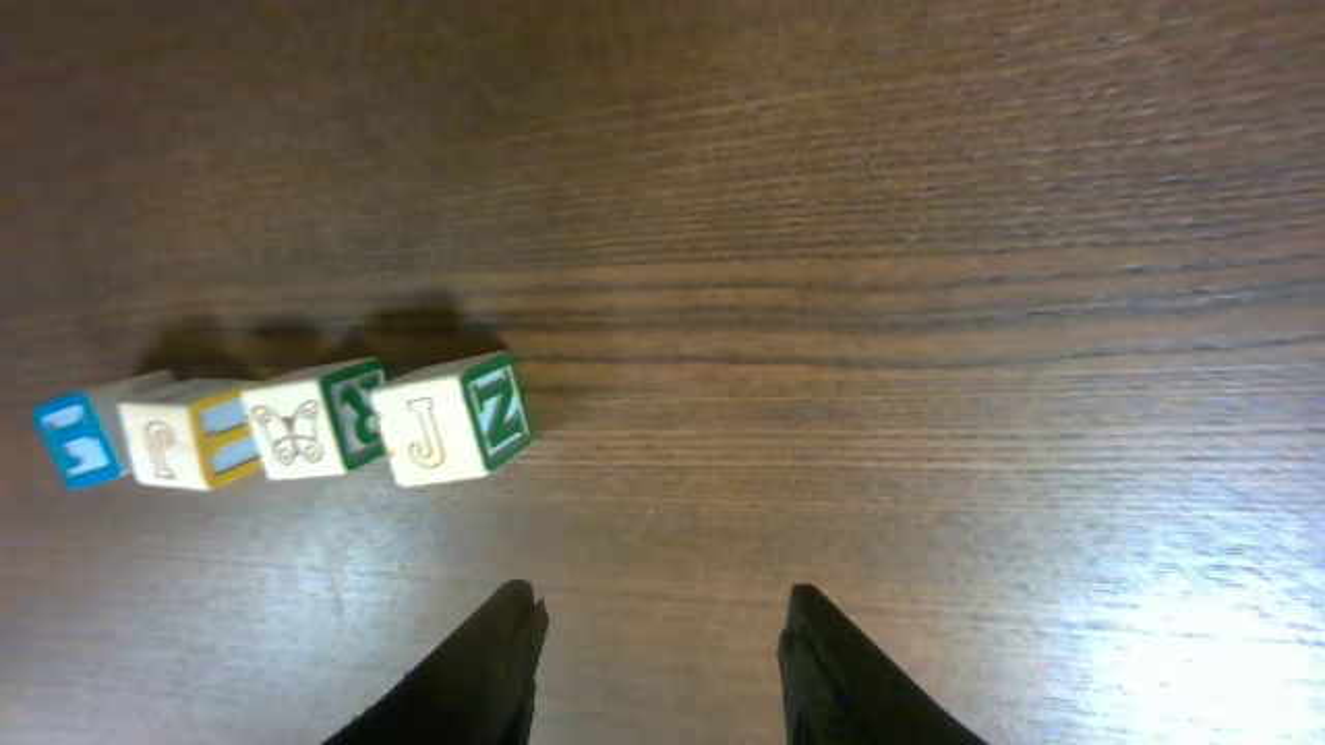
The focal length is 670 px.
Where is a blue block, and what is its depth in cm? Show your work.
Pixel: (71, 431)
Endpoints: (56, 397), (97, 483)
Size in the image = √((97 − 56)² + (483 − 397)²) = 95 px
True size ≈ 3.1 cm
Distance from the camera = focal length × true size ÷ size in the image = 670 × 3.1 ÷ 95 = 21.9 cm
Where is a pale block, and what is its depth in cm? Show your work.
Pixel: (452, 412)
Endpoints: (384, 439), (525, 404)
Size in the image = √((525 − 384)² + (439 − 404)²) = 145 px
True size ≈ 4.0 cm
Distance from the camera = focal length × true size ÷ size in the image = 670 × 4.0 ÷ 145 = 18.5 cm
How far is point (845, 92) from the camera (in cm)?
16.2
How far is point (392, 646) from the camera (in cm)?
24.8
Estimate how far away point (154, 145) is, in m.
0.225
